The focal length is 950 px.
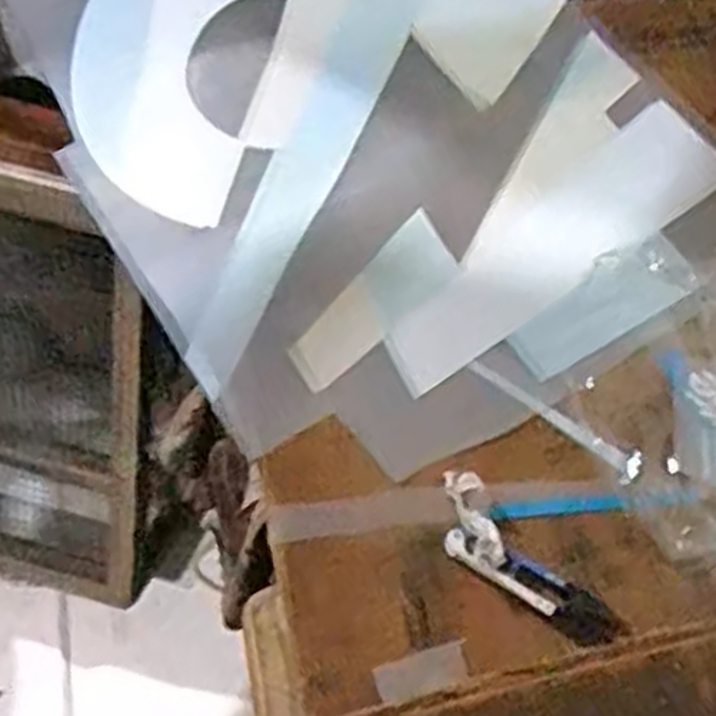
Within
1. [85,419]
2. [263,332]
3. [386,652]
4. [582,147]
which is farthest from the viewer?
[85,419]

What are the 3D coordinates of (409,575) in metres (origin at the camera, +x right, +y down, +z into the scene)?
(0.033, 0.140, 0.616)

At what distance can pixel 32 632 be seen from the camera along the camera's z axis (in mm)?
1370

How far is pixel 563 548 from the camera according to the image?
62.6 cm

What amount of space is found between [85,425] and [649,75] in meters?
1.016

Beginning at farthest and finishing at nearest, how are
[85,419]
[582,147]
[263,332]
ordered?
[85,419] > [582,147] > [263,332]

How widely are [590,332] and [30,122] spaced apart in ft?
2.722

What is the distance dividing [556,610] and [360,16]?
536 millimetres

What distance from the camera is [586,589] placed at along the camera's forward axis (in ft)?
2.008

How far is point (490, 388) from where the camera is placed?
0.679m

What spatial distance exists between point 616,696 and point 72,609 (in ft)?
3.342

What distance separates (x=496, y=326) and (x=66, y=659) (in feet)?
3.130

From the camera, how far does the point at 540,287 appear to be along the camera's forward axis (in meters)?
0.716

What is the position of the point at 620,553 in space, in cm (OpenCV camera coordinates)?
(17.3, 12.9, 62.1)

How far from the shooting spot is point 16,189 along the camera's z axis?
1.032m

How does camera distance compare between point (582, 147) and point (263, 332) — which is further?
point (582, 147)

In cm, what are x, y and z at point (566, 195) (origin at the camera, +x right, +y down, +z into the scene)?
(17.1, -13.4, 76.9)

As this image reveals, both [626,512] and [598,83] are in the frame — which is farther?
[598,83]

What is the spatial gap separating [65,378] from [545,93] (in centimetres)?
90.3

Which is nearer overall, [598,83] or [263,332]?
[263,332]

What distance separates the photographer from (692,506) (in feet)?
2.048

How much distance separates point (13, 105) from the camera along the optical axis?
1.198 meters

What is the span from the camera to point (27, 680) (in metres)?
1.348
